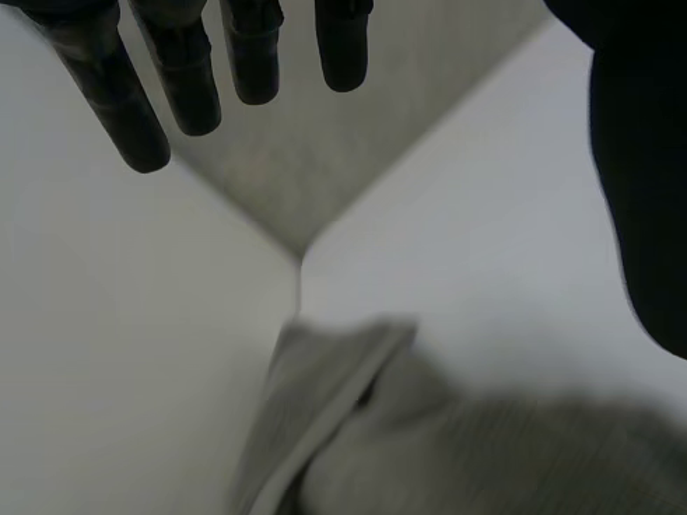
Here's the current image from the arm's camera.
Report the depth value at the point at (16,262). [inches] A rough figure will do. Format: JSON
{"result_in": 14}
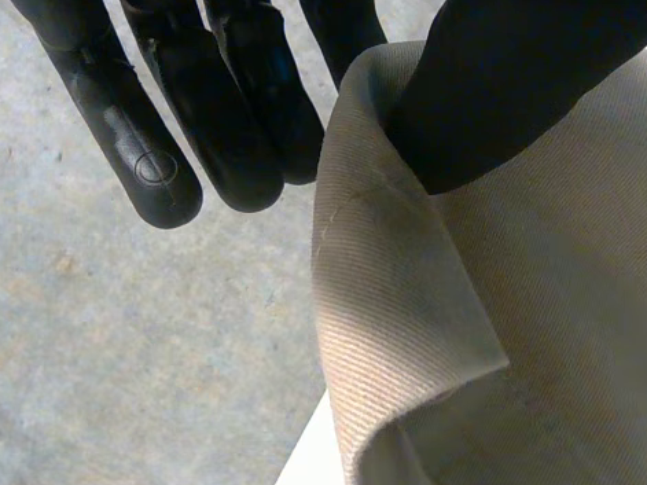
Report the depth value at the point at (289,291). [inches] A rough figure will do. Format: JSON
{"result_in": 31}
